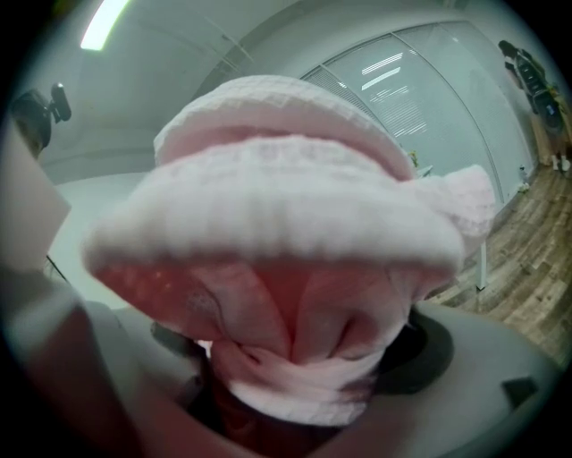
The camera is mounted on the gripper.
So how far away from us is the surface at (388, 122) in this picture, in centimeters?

83.8

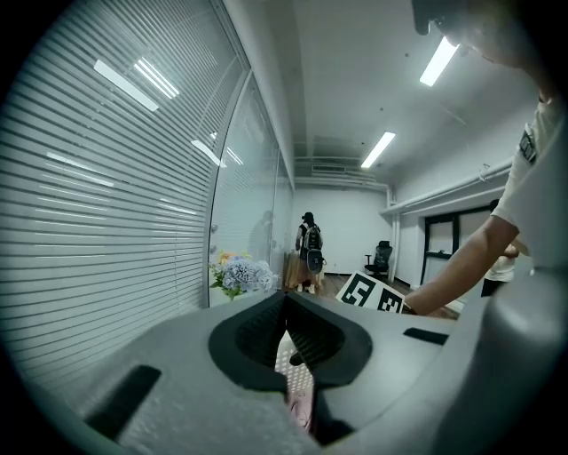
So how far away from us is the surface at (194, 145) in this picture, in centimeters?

42.7

